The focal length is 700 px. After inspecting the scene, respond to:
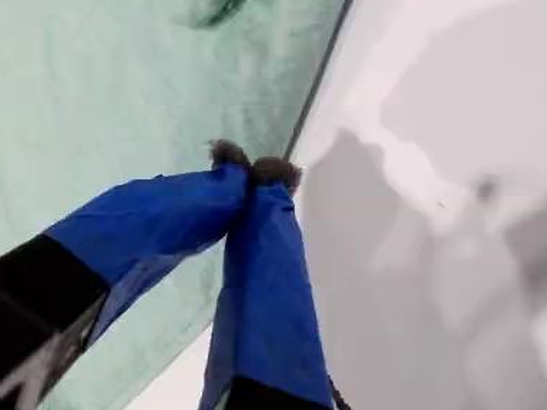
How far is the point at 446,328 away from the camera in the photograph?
0.200 meters

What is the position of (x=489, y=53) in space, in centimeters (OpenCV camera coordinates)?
(5.8, -4.1, 19.4)

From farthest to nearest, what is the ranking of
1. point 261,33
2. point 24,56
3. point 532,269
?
point 24,56, point 261,33, point 532,269

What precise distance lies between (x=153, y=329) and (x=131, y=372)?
2.4 cm

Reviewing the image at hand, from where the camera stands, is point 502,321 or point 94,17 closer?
point 502,321

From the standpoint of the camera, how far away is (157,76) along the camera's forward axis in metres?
0.269

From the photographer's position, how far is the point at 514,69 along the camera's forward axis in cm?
19.0

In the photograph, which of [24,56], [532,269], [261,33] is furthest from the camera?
[24,56]

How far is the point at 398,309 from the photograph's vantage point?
21.1 cm

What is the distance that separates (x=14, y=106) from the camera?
0.339 m

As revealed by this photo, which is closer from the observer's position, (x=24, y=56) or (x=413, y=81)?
(x=413, y=81)

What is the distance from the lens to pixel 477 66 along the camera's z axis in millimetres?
196

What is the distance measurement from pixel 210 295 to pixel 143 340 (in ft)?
0.142

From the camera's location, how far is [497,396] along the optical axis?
191 mm

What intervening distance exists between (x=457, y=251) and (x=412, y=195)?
0.021 m

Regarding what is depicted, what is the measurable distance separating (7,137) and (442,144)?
230 mm

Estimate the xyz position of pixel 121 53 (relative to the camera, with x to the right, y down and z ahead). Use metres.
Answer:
(-0.061, -0.061, 0.282)

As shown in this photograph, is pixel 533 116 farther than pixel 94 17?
No

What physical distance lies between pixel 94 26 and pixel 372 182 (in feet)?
0.480

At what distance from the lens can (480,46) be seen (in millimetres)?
196

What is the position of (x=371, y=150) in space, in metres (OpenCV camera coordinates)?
(0.030, -0.017, 0.218)

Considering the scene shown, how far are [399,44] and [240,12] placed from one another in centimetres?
5.9

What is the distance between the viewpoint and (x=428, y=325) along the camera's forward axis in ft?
0.670
